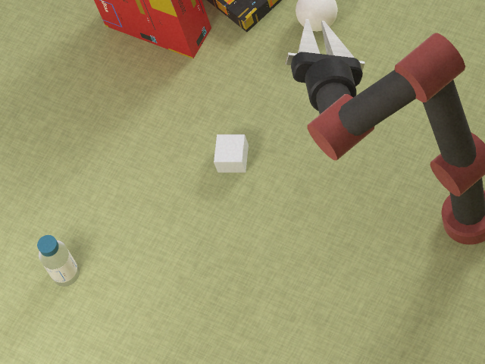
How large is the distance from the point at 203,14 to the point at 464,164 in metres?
0.592

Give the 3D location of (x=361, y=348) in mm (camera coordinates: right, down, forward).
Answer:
(174, 245, 2562)

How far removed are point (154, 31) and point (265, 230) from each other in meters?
0.394

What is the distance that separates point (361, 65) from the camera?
99.05 inches

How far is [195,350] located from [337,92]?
0.467 m

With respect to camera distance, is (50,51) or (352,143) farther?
(50,51)

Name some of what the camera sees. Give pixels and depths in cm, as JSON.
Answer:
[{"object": "block", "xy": [231, 153], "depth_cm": 270.9}, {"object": "bottle", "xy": [57, 261], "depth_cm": 262.5}]

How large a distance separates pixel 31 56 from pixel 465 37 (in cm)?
71.9

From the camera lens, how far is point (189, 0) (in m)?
2.749

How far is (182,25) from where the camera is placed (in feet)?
9.053

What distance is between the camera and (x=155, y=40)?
285.3cm

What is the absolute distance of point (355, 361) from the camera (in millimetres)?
2554

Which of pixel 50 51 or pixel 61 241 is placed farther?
pixel 50 51

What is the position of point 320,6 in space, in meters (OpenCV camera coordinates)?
(0.125, -0.279, 2.772)

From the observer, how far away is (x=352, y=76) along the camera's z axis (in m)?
2.459

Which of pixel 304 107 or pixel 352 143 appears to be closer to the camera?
pixel 352 143

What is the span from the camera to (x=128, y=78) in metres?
2.849

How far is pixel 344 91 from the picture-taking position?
7.958 feet
